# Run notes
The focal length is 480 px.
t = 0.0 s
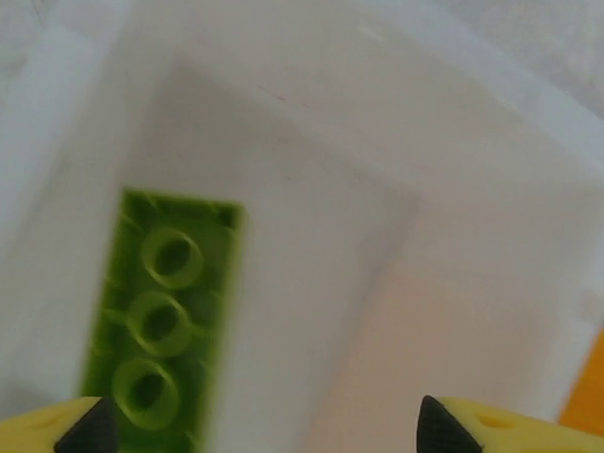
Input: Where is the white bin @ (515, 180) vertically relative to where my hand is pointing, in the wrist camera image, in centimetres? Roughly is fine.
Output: up: 3 centimetres
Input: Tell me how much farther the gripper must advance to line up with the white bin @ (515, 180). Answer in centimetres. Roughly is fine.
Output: about 5 centimetres
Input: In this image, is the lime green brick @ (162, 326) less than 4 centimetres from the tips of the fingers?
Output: no
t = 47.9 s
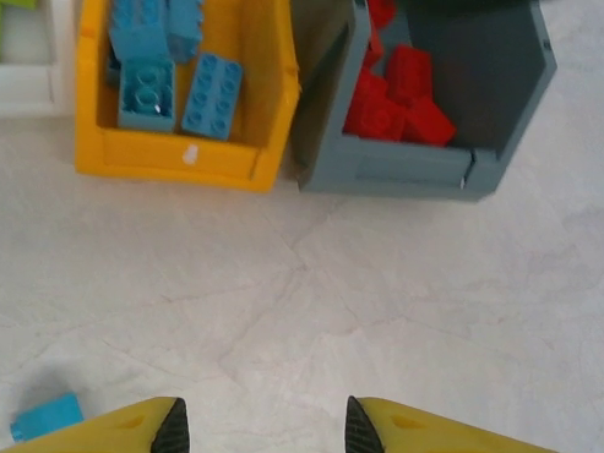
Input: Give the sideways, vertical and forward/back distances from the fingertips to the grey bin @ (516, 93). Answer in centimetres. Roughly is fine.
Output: right: 17 centimetres, up: 2 centimetres, forward: 27 centimetres
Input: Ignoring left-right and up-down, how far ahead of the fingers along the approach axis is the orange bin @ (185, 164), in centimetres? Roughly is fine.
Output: about 21 centimetres
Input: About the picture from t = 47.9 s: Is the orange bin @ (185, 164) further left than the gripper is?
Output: yes
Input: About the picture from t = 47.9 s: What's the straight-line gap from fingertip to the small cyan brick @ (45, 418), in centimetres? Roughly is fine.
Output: about 18 centimetres
